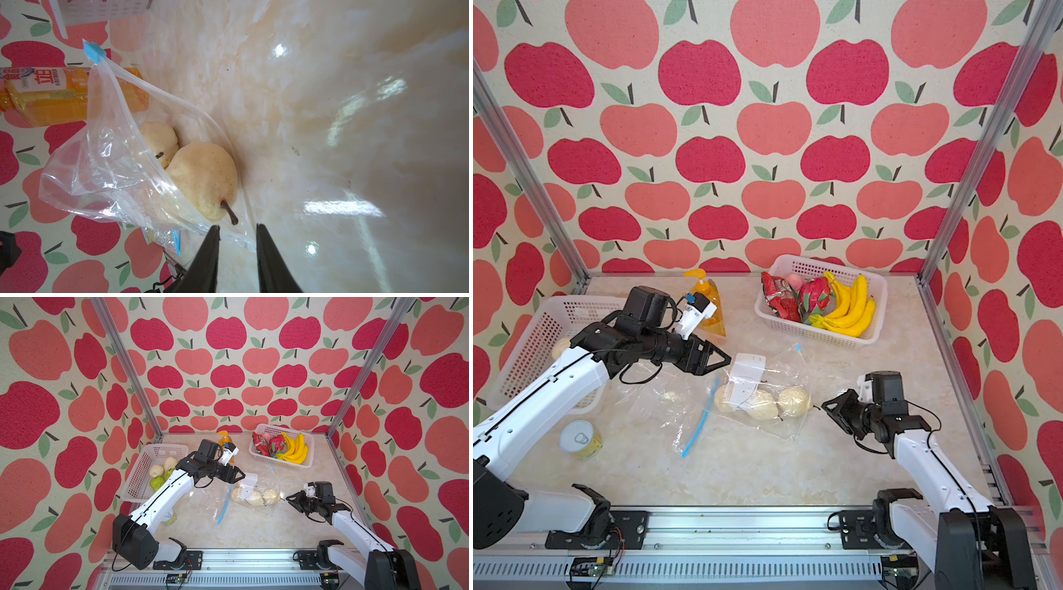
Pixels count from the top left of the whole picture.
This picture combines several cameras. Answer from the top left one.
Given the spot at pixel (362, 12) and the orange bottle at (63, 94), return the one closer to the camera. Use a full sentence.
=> Weighing the spot at pixel (362, 12) against the orange bottle at (63, 94) for camera distance, the nearer is the spot at pixel (362, 12).
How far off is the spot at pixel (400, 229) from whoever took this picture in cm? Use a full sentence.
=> Along the camera's viewing axis, the spot at pixel (400, 229) is 8.5 cm out.
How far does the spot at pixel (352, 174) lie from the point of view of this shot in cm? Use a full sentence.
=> As far as I can tell, the spot at pixel (352, 174) is 9.5 cm from the camera.
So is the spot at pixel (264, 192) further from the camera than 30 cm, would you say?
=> nope
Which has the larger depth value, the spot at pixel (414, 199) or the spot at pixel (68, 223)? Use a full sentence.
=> Comparing how far the spot at pixel (414, 199) and the spot at pixel (68, 223) are from the camera, the farther is the spot at pixel (68, 223).
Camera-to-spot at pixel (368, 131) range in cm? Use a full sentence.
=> Seen from the camera, the spot at pixel (368, 131) lies at a depth of 8.5 cm.
